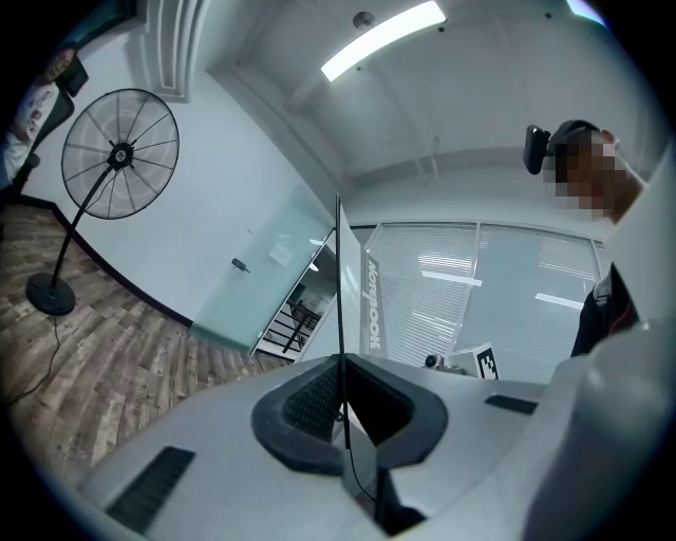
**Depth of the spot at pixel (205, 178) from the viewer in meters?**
1.27

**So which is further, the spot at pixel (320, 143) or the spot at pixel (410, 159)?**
spot at pixel (320, 143)

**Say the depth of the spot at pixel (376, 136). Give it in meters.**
1.82

